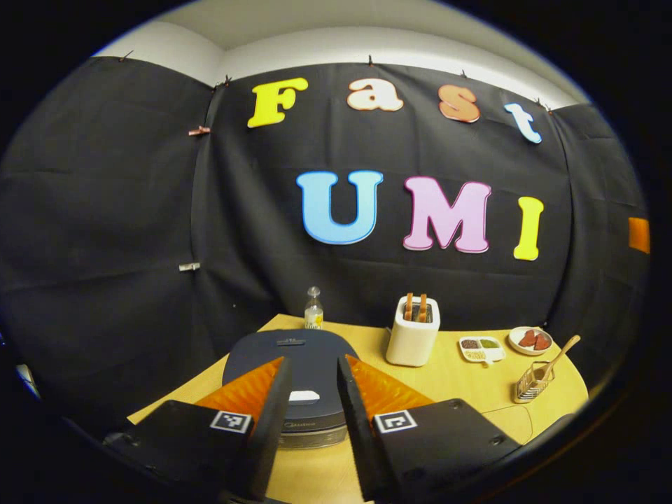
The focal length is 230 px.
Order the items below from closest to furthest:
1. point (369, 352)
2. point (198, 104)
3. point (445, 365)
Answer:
1. point (445, 365)
2. point (369, 352)
3. point (198, 104)

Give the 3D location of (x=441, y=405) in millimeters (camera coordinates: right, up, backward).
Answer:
(46, -71, -64)

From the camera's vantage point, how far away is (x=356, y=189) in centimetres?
81.7

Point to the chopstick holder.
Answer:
(530, 381)

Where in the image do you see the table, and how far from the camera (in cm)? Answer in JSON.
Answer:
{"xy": [461, 378], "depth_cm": 45.6}

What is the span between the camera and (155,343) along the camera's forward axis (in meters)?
0.624

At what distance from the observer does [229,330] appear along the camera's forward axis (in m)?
0.969

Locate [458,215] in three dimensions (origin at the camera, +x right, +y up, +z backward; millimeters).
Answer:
(477, 157, -763)

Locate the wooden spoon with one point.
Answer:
(556, 358)

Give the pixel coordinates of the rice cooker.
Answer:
(298, 369)

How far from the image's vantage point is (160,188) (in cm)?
67.0

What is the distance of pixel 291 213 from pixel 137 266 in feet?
2.192

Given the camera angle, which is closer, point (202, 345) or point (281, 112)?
point (281, 112)

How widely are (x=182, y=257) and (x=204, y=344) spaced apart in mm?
522

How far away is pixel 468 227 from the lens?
760 mm

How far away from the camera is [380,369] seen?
21.52 inches

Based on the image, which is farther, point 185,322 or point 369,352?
point 185,322

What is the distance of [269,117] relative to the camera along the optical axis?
2.649ft

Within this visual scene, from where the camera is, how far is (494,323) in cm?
77.0

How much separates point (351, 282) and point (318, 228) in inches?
10.81

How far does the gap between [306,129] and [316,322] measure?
2.844ft
